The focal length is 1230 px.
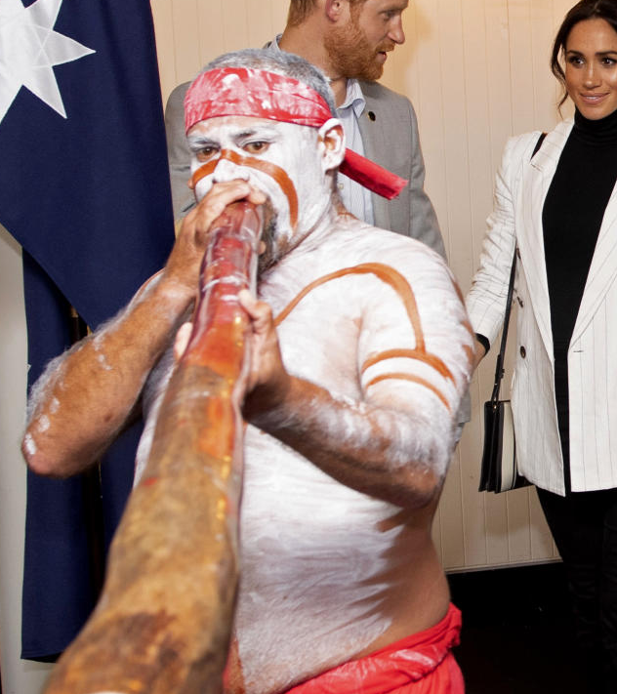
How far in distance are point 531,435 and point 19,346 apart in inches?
45.3

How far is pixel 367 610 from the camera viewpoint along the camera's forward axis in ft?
4.19

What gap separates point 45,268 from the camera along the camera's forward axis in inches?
75.9

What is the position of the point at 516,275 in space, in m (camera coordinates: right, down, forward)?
(0.46, -0.16, 2.73)

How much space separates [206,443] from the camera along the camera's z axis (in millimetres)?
715

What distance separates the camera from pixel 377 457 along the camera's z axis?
0.96 m

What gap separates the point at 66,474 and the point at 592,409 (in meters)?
1.51

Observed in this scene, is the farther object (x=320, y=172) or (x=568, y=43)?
(x=568, y=43)

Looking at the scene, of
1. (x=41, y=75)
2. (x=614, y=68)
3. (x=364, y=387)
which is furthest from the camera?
(x=614, y=68)

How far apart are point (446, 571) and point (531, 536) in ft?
1.13

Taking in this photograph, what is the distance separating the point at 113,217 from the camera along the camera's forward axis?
1977mm

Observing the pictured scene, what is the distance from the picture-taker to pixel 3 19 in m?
1.94

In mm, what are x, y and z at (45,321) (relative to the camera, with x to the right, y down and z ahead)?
(-430, -41, 2015)

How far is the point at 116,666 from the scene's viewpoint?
0.58 m

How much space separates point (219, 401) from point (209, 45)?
3363 millimetres

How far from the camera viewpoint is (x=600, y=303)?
2.54 metres

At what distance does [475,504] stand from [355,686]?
304cm

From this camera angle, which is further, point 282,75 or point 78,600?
point 78,600

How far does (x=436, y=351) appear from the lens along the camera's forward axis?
111 cm

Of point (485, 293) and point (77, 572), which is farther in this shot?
point (485, 293)

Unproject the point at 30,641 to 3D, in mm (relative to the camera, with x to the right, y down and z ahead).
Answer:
(-454, 481, 1987)

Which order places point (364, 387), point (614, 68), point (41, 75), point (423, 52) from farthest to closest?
point (423, 52) → point (614, 68) → point (41, 75) → point (364, 387)

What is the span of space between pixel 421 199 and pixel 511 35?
5.57ft
